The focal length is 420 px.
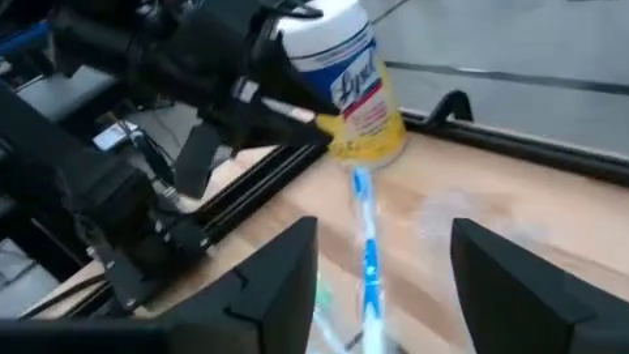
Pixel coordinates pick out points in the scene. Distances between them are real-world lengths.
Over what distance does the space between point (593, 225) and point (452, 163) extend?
0.178m

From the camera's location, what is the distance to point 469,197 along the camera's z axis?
0.463 m

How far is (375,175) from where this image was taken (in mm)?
562

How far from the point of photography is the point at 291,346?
0.081m

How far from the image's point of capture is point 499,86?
2.209 m

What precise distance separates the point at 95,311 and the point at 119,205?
0.512 ft

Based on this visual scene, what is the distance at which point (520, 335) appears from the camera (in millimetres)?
69

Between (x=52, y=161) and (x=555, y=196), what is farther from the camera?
(x=52, y=161)

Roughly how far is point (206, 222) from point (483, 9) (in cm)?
314.7

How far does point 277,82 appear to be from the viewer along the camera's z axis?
33.9 centimetres

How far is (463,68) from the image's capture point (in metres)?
2.502

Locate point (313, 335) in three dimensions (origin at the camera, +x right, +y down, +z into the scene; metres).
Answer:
(0.000, 0.152, 0.413)

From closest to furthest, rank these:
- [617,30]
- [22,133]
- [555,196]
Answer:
[555,196] → [22,133] → [617,30]

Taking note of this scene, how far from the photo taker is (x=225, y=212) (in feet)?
2.003

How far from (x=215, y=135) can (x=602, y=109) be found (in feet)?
6.556

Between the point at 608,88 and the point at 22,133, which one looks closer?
the point at 22,133

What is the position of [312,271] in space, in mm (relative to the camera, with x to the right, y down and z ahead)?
(0, 21, 98)

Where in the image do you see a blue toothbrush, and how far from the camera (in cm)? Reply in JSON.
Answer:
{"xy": [371, 251], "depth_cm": 30.2}
